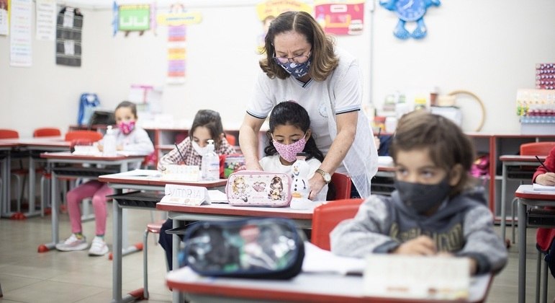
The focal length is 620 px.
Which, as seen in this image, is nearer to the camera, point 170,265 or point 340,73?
point 340,73

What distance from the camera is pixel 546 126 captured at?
6.17 meters

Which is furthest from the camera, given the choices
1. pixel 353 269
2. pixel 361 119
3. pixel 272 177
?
pixel 361 119

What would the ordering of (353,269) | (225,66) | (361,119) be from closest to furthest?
(353,269) → (361,119) → (225,66)

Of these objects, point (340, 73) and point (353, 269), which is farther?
point (340, 73)

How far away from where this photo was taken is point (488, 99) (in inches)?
261

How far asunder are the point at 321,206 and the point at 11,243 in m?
4.05

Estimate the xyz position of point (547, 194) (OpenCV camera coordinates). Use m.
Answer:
(1.17, 0.19, 2.69)

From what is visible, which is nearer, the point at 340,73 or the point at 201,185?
the point at 340,73

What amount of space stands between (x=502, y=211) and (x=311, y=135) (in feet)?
9.34

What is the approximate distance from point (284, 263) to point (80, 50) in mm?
7395

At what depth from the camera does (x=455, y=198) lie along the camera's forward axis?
1469 mm

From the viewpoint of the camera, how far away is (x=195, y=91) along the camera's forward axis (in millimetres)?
7805

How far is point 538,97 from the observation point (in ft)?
20.4

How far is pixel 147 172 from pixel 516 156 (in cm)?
298

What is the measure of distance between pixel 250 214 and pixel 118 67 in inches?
253

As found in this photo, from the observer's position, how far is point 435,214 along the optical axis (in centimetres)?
145

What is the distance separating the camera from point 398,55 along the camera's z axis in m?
6.87

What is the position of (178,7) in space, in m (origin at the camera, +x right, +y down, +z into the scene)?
(-1.25, -1.80, 7.79)

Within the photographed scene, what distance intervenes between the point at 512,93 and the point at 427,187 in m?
5.59

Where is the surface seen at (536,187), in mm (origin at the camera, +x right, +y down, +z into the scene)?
(1193, 167, 2857)

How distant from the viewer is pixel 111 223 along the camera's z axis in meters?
6.10

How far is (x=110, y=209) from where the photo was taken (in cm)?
692
